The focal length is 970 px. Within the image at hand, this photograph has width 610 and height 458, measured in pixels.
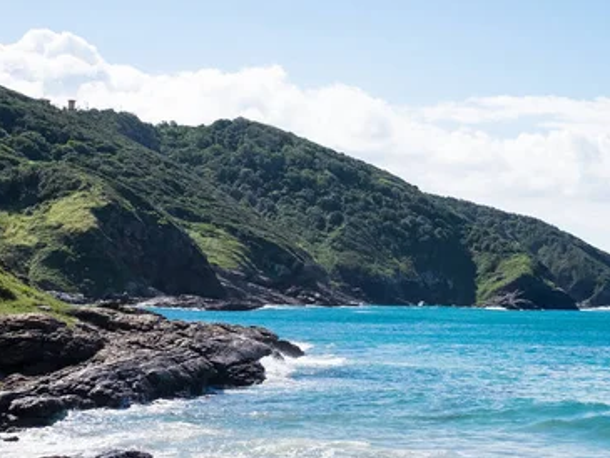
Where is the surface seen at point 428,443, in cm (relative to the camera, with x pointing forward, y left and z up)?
(3270, -415, -722)

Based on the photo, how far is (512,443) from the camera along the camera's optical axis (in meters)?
33.5

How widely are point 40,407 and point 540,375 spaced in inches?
1451

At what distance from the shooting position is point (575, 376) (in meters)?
61.6

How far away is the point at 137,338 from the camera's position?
46.7m

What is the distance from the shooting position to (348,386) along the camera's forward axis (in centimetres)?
4960

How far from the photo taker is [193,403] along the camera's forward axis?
40665mm

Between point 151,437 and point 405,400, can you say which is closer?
point 151,437

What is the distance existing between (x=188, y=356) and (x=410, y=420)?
41.1 feet

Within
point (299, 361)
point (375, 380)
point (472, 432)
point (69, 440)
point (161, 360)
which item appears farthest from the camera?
point (299, 361)

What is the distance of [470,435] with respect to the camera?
35.0 meters

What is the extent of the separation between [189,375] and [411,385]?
13.3m

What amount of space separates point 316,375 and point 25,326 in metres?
20.5

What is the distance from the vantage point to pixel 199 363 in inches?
1817

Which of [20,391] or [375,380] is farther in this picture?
[375,380]

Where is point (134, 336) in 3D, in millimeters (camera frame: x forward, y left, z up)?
(47109, 8313, -5259)

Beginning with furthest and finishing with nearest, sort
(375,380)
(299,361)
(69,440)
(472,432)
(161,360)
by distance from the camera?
(299,361), (375,380), (161,360), (472,432), (69,440)

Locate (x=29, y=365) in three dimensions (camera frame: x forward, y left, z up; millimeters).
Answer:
(38456, 11000, -5436)

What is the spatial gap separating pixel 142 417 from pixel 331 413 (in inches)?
311

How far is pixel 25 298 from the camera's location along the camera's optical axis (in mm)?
48290

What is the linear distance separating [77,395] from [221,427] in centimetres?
582

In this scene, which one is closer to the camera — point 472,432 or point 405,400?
point 472,432

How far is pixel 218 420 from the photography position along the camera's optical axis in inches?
1426
